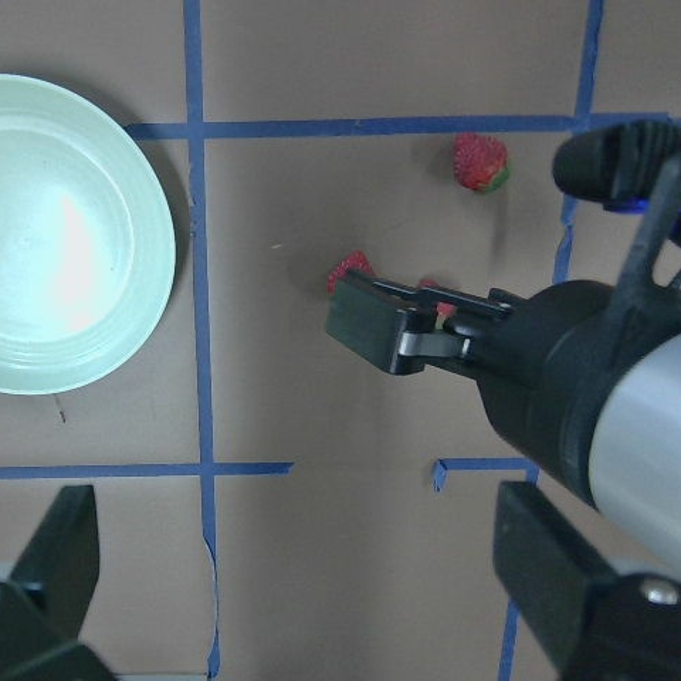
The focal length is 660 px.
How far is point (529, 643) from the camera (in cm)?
53.2
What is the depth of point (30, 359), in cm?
44.4
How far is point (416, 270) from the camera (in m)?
0.44
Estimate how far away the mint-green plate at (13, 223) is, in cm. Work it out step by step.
Real size ≈ 19.6 cm
Edge pixels: (14, 75), (14, 392)
Size in pixels = 392 − 75 = 317 px
Distance from the camera = focal length × real size ÷ size in pixels = 660 × 19.6 ÷ 317 = 40.8 cm
